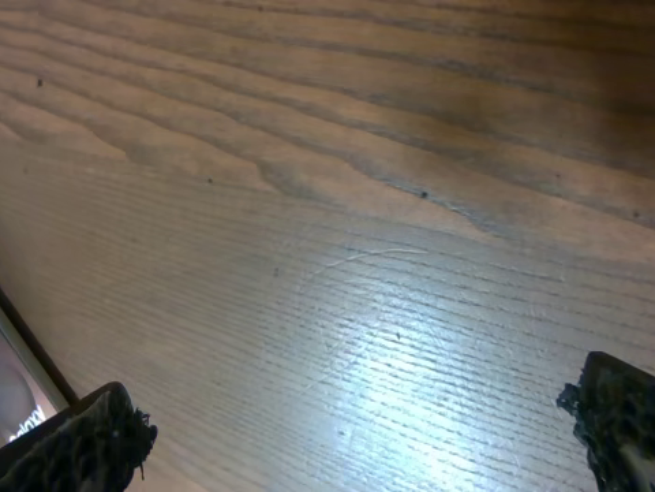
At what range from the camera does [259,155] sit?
0.198 metres

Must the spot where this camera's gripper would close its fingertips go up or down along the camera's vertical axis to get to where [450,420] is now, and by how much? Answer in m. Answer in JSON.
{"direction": "down", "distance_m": 0.039}

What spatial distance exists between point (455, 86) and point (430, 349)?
0.338ft

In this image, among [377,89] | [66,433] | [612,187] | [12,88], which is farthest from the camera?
[12,88]

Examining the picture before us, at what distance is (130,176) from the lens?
0.232m

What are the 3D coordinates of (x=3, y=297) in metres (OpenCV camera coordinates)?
(-0.216, 0.034, 0.299)

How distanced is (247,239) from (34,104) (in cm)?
15.5

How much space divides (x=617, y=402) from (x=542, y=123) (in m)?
0.102

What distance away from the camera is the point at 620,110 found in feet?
0.460

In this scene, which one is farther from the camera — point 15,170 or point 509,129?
point 15,170

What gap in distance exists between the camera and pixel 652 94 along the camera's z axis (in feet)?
0.446

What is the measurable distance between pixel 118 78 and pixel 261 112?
0.283ft

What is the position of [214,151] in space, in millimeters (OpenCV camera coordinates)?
(-52, -44, 208)

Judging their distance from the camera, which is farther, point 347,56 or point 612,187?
point 347,56

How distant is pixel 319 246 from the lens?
194 mm

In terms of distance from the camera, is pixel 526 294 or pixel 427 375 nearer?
pixel 526 294

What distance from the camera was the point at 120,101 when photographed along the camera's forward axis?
0.226m

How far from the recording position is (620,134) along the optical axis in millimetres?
141

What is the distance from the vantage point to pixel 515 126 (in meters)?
0.154

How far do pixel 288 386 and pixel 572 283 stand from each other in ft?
0.438

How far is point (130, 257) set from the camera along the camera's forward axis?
243 mm

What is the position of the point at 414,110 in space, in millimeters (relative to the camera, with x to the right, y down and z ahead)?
(33, -52, 167)

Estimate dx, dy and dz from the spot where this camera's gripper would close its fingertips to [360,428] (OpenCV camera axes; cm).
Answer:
(1.3, 4.9, 10.8)

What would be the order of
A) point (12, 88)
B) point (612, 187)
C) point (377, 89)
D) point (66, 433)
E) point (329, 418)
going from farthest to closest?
point (12, 88)
point (329, 418)
point (377, 89)
point (612, 187)
point (66, 433)

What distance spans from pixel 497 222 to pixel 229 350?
14.3 cm

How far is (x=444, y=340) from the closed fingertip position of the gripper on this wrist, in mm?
95

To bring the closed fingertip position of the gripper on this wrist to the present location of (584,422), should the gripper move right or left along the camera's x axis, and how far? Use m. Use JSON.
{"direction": "right", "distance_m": 0.052}
